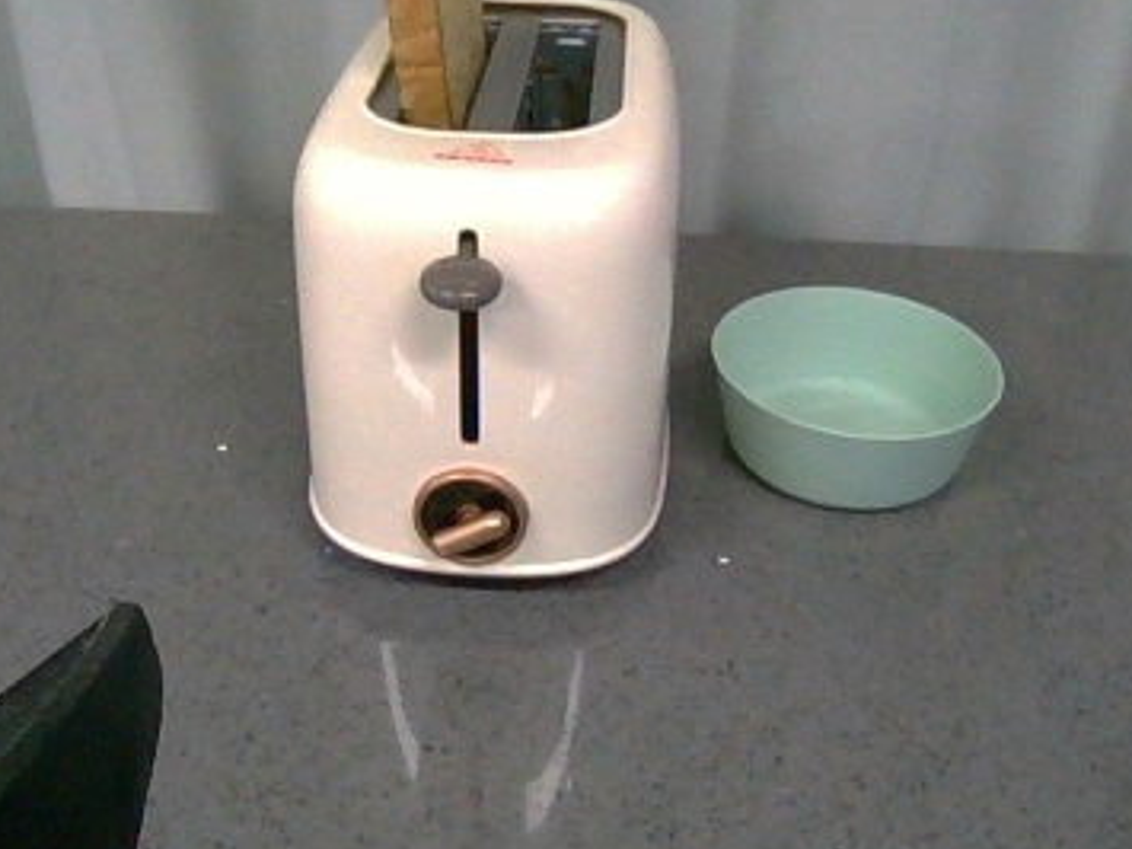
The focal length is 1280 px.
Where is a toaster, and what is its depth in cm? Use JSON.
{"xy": [483, 263], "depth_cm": 37.7}
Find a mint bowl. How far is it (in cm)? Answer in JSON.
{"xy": [856, 390], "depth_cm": 58.3}
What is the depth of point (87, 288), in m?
0.673
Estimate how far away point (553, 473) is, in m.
0.426
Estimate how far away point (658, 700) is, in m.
0.427
